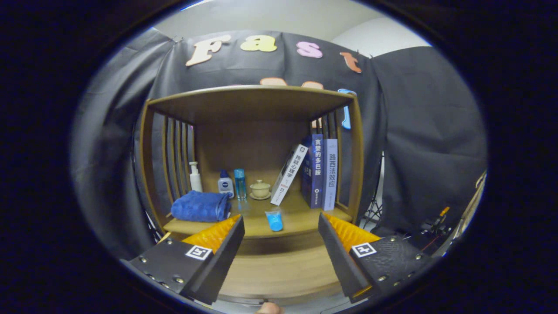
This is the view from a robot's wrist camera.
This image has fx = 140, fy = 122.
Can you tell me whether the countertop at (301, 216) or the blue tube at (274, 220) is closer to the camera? blue tube
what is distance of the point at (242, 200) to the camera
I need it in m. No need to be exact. 0.52
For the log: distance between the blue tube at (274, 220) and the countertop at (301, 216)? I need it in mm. 95
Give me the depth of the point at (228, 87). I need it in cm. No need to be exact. 26
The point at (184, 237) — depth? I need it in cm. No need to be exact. 25
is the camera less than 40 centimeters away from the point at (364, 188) nope
